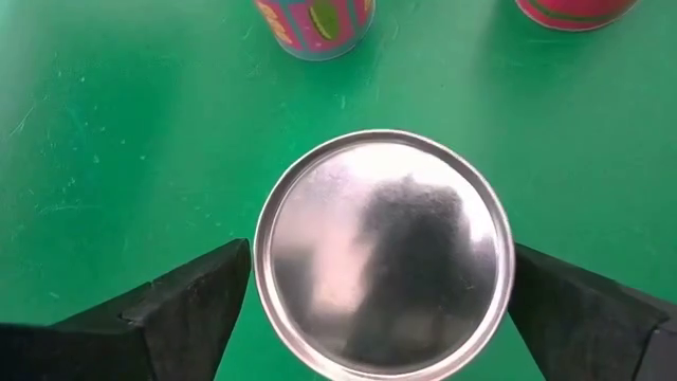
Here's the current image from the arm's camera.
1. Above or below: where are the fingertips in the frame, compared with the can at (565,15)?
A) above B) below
B)
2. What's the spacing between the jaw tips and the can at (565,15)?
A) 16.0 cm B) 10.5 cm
A)
